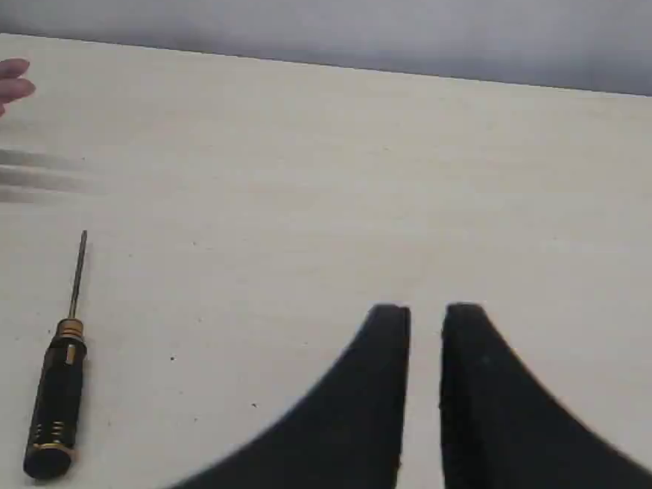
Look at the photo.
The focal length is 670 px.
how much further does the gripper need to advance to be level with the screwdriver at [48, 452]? 4.4 inches
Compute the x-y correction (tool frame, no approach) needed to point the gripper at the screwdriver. 6.0 inches left, then 4.9 inches down
